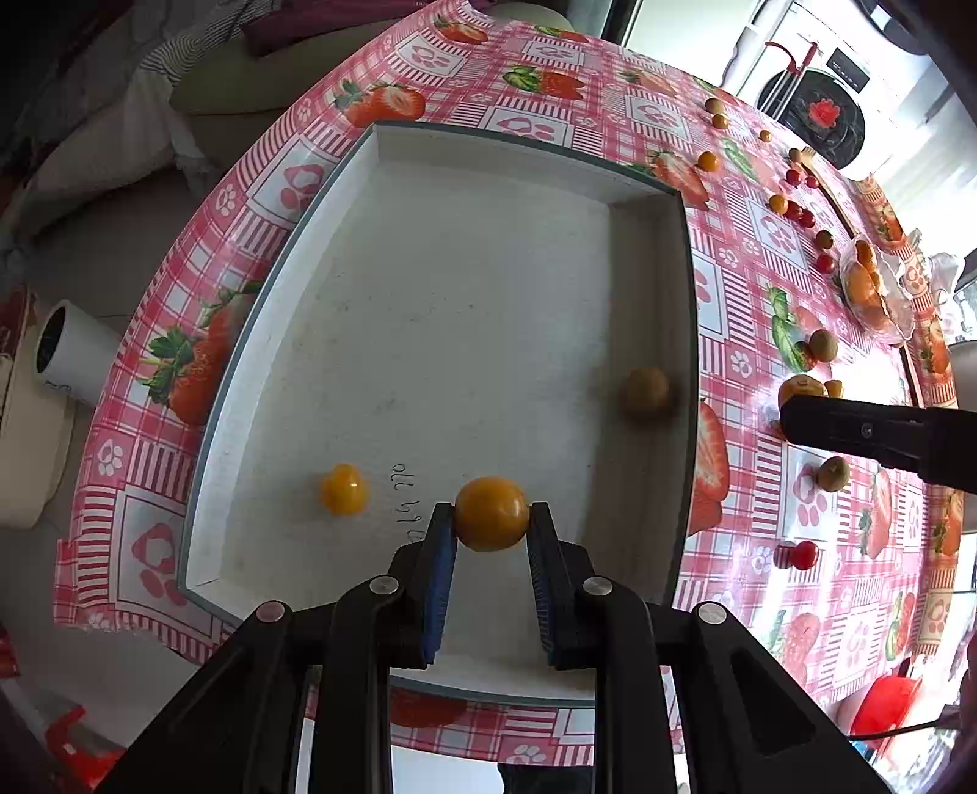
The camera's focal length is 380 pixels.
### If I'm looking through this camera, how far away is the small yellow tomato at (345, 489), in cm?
14.4 cm

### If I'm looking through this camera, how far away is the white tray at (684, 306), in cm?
17.6 cm

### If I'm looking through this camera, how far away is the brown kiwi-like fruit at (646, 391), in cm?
16.5 cm

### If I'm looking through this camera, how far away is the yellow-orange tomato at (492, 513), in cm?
10.9 cm

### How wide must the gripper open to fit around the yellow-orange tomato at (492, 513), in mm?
23 mm

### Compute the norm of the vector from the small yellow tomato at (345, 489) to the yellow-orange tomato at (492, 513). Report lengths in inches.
2.7 in

